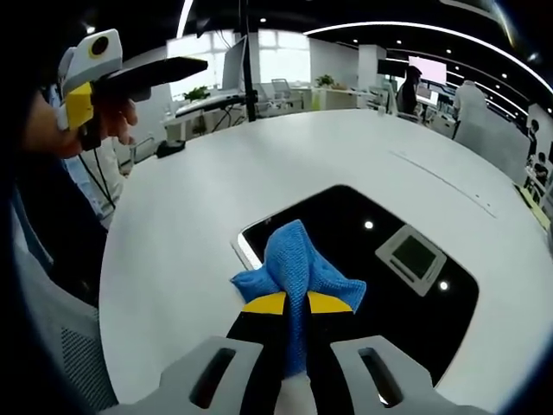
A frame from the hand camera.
Input: Pixel (335, 98) to pixel (385, 96), how far? Use metres.
Output: Close to 1.20 meters.
Input: Pixel (262, 66) to pixel (211, 79), how far? Use metres.
Output: Close to 1.33 meters.
Input: Pixel (187, 83) to pixel (388, 75), how far? Use metres.
Output: Close to 4.33 meters.
Input: Quick sanity check: pixel (211, 79) more than 2 meters out from the camera? Return a boolean.
Output: True
Input: Which one is closer to the lens, pixel (388, 75) or pixel (187, 83), in this image?
Output: Pixel (388, 75) is closer to the camera.
